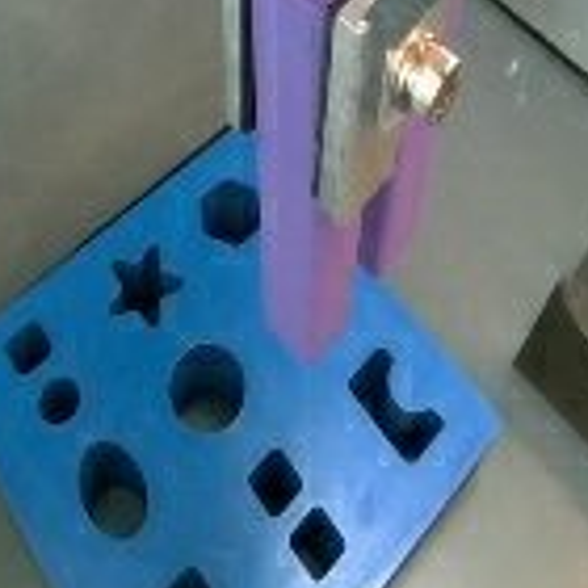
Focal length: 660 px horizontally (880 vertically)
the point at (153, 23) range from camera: 46.9 centimeters.
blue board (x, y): (228, 464)
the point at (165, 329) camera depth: 38.7 centimeters.
